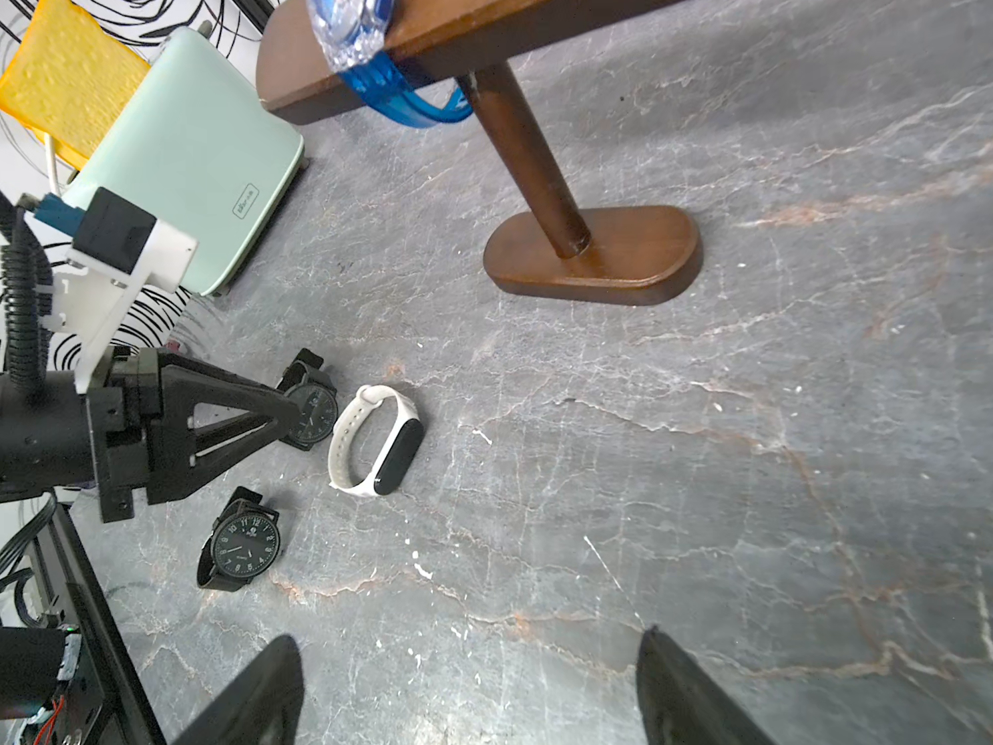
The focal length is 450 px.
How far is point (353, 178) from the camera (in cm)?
47.8
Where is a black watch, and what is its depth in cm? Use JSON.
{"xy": [242, 546], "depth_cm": 28.9}
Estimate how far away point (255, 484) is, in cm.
35.6
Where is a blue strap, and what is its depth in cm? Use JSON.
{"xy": [375, 79], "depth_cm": 15.7}
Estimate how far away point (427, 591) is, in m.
0.230
